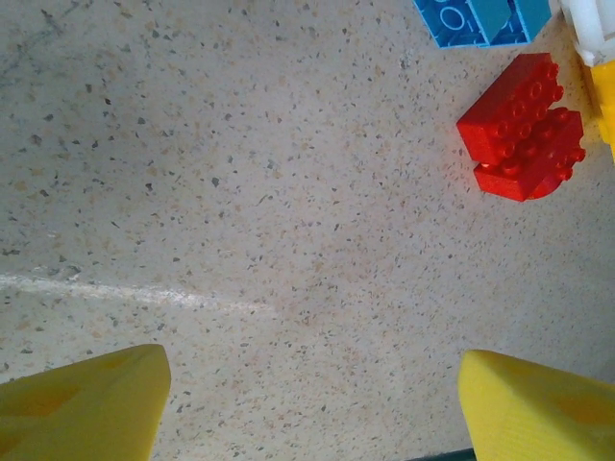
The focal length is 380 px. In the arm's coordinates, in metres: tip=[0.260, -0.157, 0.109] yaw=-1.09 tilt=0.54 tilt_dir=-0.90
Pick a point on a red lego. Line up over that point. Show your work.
Red lego: at (541, 162)
Where the gripper would land: (204, 236)
Error right in the picture: about 0.197 m
Error up in the picture: about 0.021 m
Picture right, in the arm's axes = (cos(yaw), sin(yaw)) = (cos(-1.09), sin(-1.09)) = (0.462, -0.887)
Picture up, in the arm's axes = (-sin(yaw), cos(yaw)) = (0.887, 0.462)
Move = error right * picture right + error up * picture up = 0.197 * (0.462, -0.887) + 0.021 * (0.887, 0.462) = (0.110, -0.165) m
New position = tip + move = (0.260, -0.157) + (0.110, -0.165) = (0.370, -0.322) m
Distance to move = sqrt(0.110^2 + (-0.165)^2) = 0.198 m
Already lined up (within 0.02 m)? 0.198 >= 0.02, so no
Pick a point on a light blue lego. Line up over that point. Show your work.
Light blue lego: at (457, 23)
Where the gripper would land: (204, 236)
Error right in the picture: about 0.128 m
Error up in the picture: about 0.094 m
Picture right, in the arm's axes = (cos(yaw), sin(yaw)) = (cos(-1.09), sin(-1.09)) = (0.462, -0.887)
Picture up, in the arm's axes = (-sin(yaw), cos(yaw)) = (0.887, 0.462)
Move = error right * picture right + error up * picture up = 0.128 * (0.462, -0.887) + 0.094 * (0.887, 0.462) = (0.143, -0.070) m
New position = tip + move = (0.260, -0.157) + (0.143, -0.070) = (0.403, -0.227) m
Distance to move = sqrt(0.143^2 + (-0.070)^2) = 0.159 m
Already lined up (within 0.02 m)? 0.159 >= 0.02, so no
